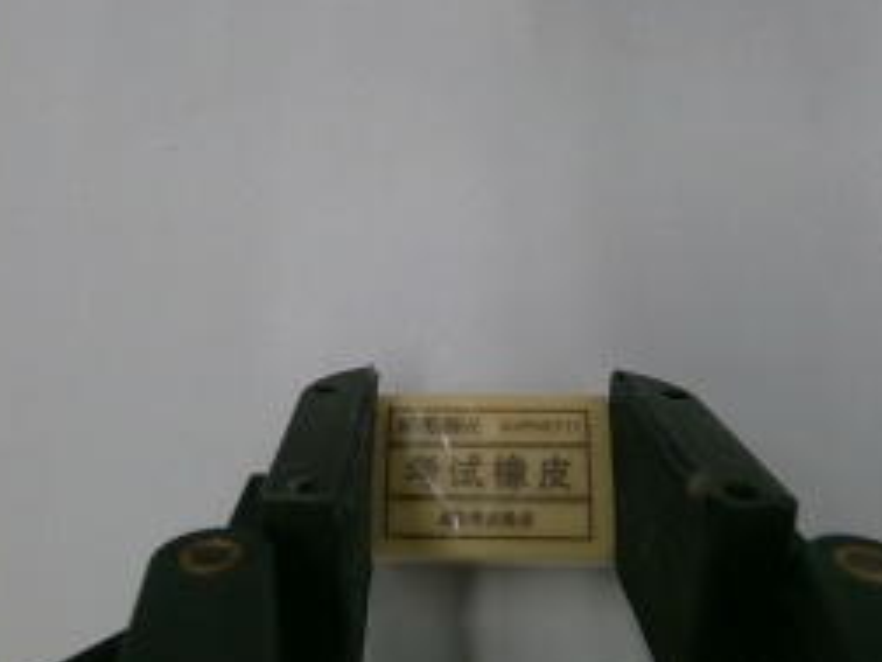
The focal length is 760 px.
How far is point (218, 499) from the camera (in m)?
0.118
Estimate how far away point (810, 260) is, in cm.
12.2
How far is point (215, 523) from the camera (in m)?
0.117
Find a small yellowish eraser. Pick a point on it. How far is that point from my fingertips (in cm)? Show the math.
Where the fingertips would meet: at (475, 418), depth ≈ 11.2 cm
Small yellowish eraser: at (491, 485), depth ≈ 8.4 cm
Forward = object depth − fingertip depth = 8.4 − 11.2 = -2.8 cm
Right of the fingertips ≈ 0.0 cm
Down from the fingertips ≈ 0.6 cm
Straight-line distance = √(forward² + right² + down²) = √((-2.8)² + 0.0² + 0.6²) = 2.9 cm
